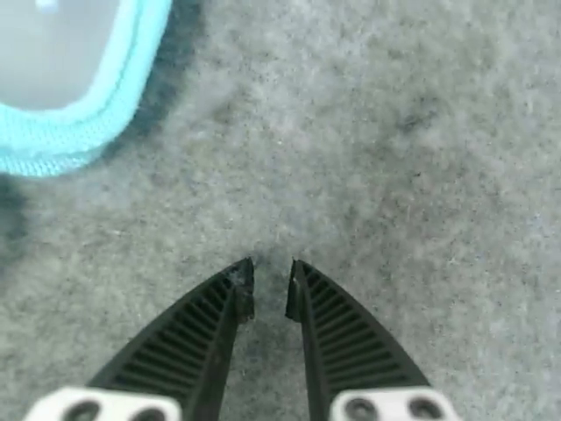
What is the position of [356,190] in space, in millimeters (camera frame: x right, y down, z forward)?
(27, -8, 159)

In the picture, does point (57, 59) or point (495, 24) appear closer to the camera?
point (57, 59)

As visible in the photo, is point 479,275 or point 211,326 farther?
point 479,275

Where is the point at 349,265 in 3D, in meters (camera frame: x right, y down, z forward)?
(0.024, 0.021, 0.156)

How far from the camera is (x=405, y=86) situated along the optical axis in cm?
16.5

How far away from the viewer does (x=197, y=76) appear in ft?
0.486

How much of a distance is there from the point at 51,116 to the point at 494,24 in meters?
0.178

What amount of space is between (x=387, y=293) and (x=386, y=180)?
0.046 metres

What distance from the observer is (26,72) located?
13.1 cm

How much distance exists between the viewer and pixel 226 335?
10.6cm

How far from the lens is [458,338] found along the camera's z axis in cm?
16.2

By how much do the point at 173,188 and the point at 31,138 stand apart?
48mm

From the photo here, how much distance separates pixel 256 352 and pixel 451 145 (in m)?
0.116

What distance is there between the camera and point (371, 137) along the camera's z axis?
0.161 metres

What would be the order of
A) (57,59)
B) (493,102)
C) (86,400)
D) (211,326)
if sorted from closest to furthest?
(86,400) < (211,326) < (57,59) < (493,102)

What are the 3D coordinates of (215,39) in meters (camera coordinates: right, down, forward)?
(-0.028, -0.065, 0.150)

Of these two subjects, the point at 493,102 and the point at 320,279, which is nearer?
the point at 320,279

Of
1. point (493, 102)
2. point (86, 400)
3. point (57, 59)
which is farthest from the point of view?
point (493, 102)

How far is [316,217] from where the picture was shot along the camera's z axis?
15.5 cm

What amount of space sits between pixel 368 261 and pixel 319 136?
54 millimetres

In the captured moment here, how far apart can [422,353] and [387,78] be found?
11.2cm

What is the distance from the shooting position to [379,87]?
163mm

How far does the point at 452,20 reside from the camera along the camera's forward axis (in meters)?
0.171
